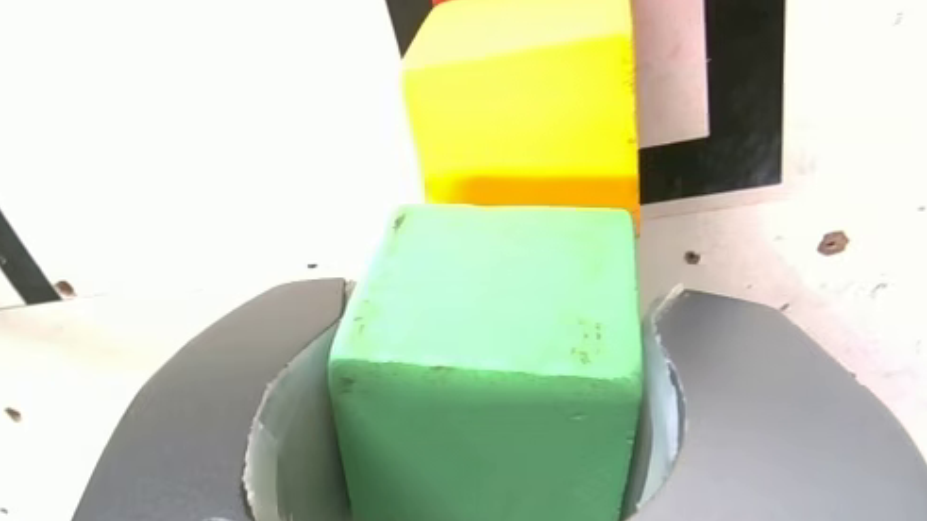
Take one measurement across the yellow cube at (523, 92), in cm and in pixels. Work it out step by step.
Physical size ≈ 3.9 cm
Edges: (403, 98), (633, 88)
Apparent size = √((633 - 403)² + (98 - 88)²) = 230 px
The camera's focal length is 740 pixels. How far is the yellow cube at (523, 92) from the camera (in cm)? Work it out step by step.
Distance from the camera = focal length · physical size / apparent size = 740 · 3.9 / 230 = 12.5 cm
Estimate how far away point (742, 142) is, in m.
0.203
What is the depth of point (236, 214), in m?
0.259
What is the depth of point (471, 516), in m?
0.106
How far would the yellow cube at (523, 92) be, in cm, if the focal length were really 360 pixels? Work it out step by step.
Distance from the camera = focal length · physical size / apparent size = 360 · 3.9 / 230 = 6.1 cm
